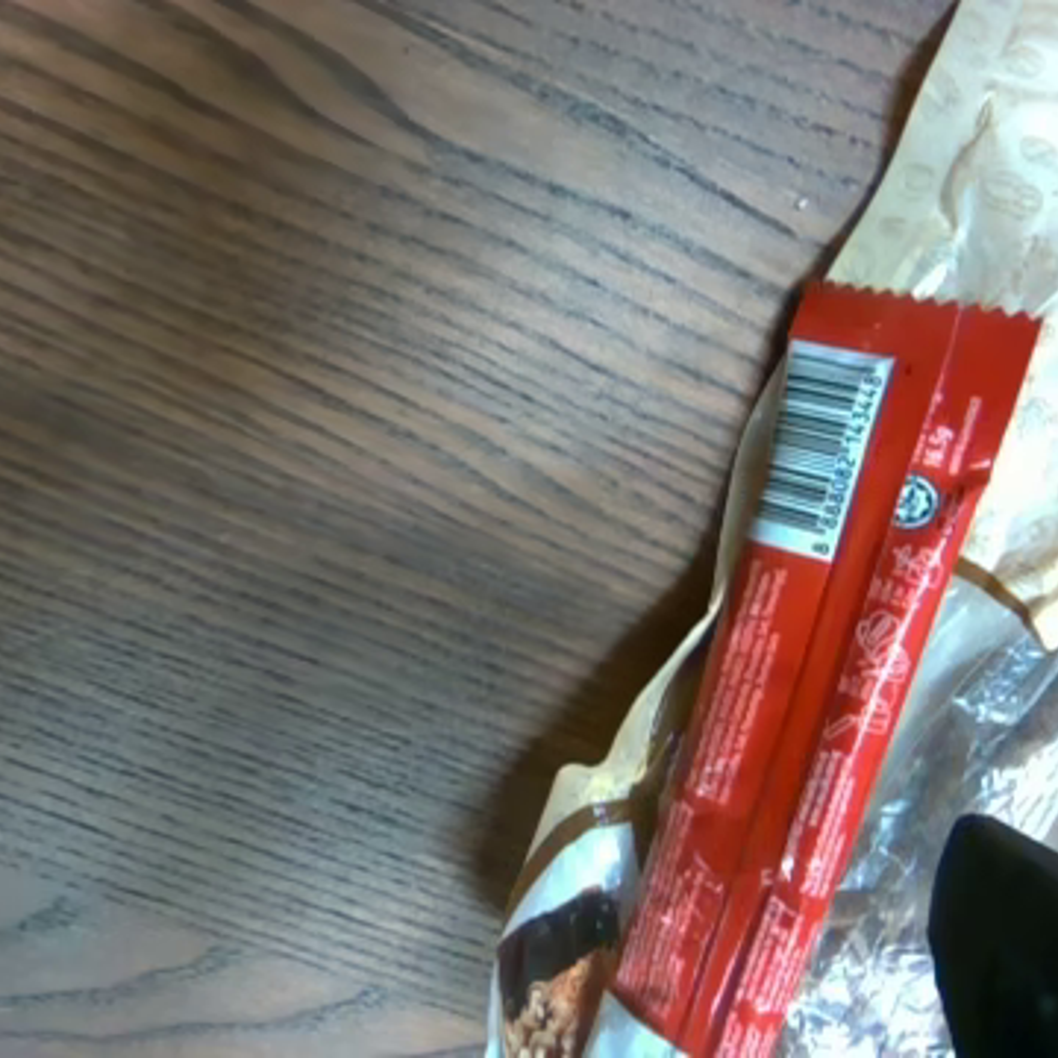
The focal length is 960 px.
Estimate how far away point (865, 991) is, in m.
0.161
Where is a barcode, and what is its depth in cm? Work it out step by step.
Location: (833, 377)
Edges: (797, 554), (842, 351)
Size in pixels = √((842 - 797)² + (554 - 351)²) = 208 px
Physical size ≈ 3.3 cm
Depth = focal length × physical size / size in pixels = 960 × 3.3 / 208 = 15.2 cm
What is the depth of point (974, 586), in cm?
14.7
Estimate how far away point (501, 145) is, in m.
0.149
